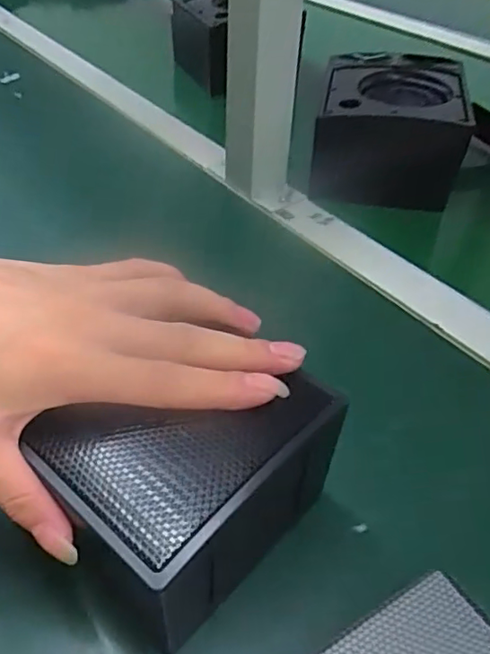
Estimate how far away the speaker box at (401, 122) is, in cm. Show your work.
Opposite edges: (314, 132), (473, 132)
True span ≈ 13.9 cm
Apparent span = 473 - 314 = 159 px
Focal length ≈ 580 px
Depth = focal length · true span / apparent span = 580 · 13.9 / 159 = 50.7 cm
